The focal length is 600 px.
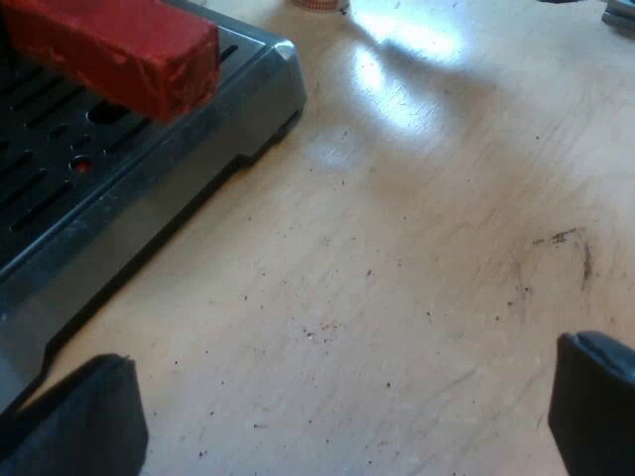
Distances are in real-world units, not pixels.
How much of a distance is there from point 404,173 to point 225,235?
12.2cm

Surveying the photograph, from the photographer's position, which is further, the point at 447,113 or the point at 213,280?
the point at 447,113

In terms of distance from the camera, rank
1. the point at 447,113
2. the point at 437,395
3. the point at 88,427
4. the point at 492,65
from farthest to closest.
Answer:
the point at 492,65, the point at 447,113, the point at 437,395, the point at 88,427

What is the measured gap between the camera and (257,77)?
35.1cm

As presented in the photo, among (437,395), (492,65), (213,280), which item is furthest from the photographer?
(492,65)

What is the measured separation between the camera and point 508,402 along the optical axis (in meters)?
0.287

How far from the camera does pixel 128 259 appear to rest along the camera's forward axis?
0.296 m

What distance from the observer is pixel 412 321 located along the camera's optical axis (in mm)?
312

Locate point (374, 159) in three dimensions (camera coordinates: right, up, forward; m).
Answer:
(0.032, 0.061, 0.390)

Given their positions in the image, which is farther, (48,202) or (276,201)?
(276,201)

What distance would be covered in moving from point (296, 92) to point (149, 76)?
0.268 meters

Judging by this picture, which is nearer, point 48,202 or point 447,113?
point 48,202

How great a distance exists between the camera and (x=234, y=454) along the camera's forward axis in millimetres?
262

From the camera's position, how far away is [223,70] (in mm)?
346

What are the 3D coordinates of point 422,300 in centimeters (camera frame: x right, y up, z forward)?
(5.2, -2.6, 32.1)

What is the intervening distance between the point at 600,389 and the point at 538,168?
32.4 centimetres

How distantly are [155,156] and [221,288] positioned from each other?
0.075 meters

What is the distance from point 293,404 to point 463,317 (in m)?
0.101

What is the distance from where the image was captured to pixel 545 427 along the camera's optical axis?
0.917 ft

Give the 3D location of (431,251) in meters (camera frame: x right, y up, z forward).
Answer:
(0.060, 0.001, 0.343)

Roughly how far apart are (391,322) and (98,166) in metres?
0.164

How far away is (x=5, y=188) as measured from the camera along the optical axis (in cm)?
27.7

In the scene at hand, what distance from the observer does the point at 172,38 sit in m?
0.128
